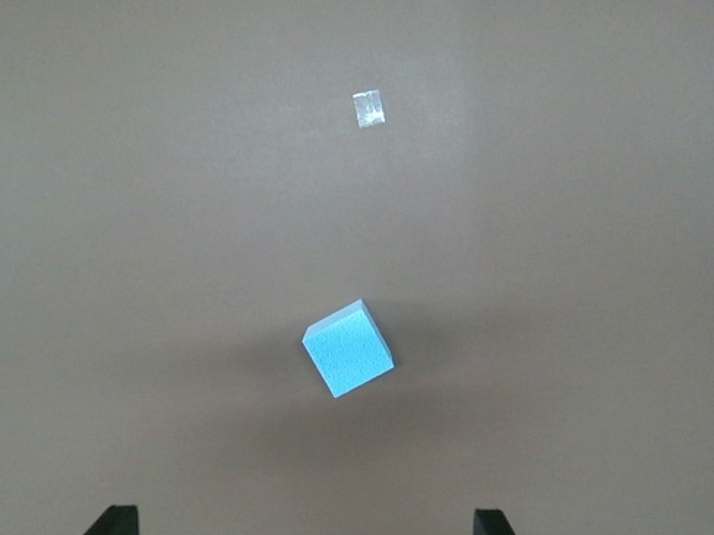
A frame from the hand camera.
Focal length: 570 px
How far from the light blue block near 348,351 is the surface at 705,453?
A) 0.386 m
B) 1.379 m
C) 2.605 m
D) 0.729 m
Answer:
A
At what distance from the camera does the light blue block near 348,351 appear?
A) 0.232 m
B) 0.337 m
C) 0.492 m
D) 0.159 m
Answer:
C
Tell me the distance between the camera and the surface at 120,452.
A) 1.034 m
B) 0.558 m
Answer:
B
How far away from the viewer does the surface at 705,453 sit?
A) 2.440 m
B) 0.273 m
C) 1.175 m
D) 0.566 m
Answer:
D
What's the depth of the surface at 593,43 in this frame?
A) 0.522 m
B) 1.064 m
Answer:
A
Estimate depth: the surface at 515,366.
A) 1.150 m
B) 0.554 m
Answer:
B
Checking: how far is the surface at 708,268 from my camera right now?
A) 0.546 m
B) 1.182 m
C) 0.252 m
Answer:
A
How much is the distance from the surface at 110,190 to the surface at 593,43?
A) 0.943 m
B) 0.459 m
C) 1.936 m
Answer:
B
